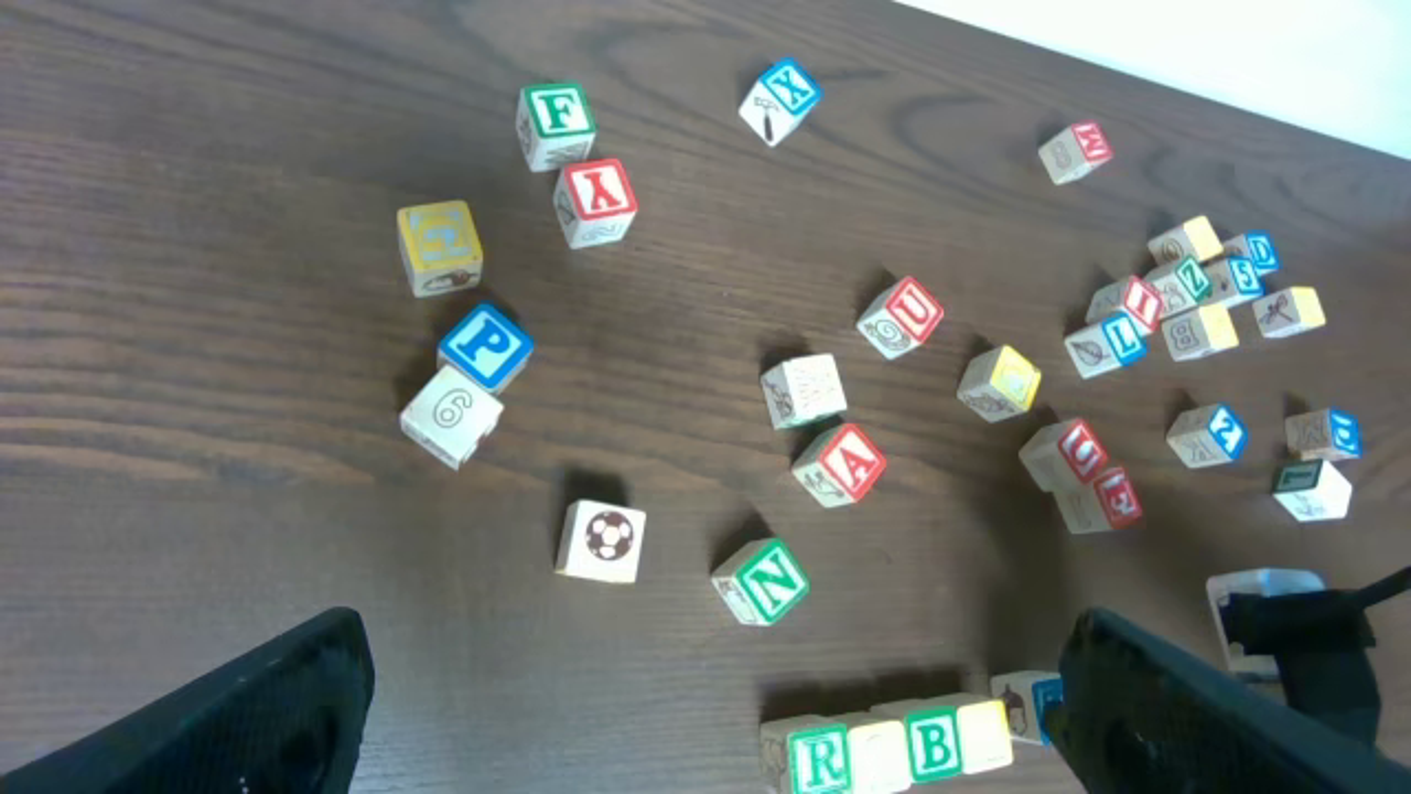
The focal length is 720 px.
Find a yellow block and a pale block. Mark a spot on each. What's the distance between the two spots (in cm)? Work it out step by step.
Yellow block: at (437, 234), depth ~ 31.1 cm
Pale block: at (605, 528), depth ~ 30.5 cm
Gap in the image plane ~ 14.6 cm
Depth gap = 31.1 - 30.5 = 0.6 cm
Distance = sqrt(gap in the image plane**2 + depth gap**2) = sqrt(14.6**2 + 0.6**2) = 14.6 cm
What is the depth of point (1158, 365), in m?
0.506
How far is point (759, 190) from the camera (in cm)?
41.9
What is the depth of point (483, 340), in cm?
30.7
